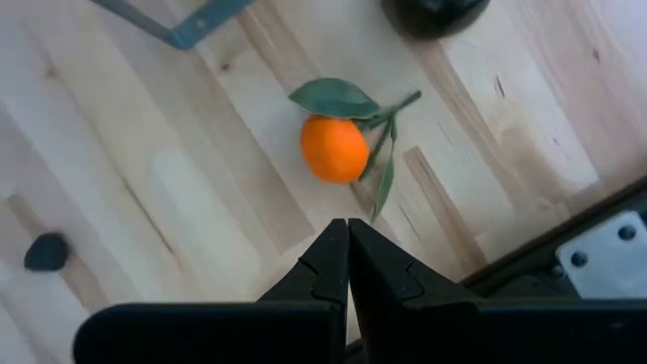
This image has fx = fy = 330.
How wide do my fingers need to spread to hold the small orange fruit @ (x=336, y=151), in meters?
It's about 0.039 m across.
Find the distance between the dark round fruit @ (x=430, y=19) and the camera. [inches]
I'd estimate 6.7 in.
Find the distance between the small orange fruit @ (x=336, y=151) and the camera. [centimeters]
I'd say 18.0 cm.
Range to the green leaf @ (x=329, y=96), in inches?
7.2 in or so.
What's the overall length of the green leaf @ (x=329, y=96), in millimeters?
My estimate is 48 mm.
